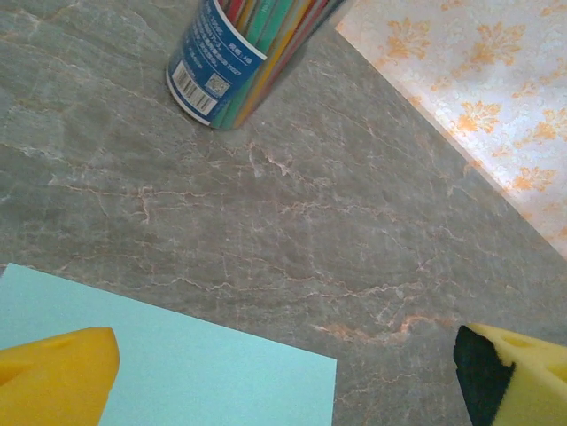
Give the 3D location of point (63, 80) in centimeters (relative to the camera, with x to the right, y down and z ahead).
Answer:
(-12.0, -7.4, 19.2)

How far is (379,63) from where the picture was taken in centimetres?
41.4

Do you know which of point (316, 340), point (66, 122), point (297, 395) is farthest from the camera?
point (316, 340)

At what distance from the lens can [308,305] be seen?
0.783 feet

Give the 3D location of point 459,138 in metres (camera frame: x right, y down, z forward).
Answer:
(0.248, -0.103, 0.477)

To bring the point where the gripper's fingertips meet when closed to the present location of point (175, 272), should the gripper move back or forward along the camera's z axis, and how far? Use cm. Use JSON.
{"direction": "forward", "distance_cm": 10.0}

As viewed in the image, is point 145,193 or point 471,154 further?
point 471,154

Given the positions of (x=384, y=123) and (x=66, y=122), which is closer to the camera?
(x=66, y=122)

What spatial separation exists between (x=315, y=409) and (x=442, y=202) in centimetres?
27.9

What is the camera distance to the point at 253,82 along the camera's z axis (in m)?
0.21

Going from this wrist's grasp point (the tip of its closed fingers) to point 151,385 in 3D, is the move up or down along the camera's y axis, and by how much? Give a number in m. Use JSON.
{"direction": "down", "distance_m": 0.049}

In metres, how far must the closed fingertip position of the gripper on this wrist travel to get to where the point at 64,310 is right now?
0.12

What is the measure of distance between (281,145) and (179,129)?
3.26 inches

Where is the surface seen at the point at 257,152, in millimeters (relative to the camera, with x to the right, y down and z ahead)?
(-16, -46, 258)

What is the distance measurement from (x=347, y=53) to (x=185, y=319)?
1.087 feet

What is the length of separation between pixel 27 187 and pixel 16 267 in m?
0.04

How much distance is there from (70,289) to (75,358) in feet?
0.33

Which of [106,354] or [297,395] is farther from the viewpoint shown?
[297,395]

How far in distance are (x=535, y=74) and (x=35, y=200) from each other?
1.598 ft

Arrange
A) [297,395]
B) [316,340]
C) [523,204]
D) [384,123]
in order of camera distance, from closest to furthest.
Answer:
[297,395], [316,340], [384,123], [523,204]

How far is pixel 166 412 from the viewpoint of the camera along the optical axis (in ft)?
0.55

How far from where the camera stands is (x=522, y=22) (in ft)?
1.17

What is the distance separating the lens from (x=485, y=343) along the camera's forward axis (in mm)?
80

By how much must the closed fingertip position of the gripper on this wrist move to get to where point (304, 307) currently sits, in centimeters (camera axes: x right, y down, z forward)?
(1.6, 2.9, 14.3)

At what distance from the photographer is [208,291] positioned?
201mm

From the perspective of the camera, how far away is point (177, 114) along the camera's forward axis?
229 millimetres

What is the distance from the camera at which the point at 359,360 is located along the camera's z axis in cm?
24.8
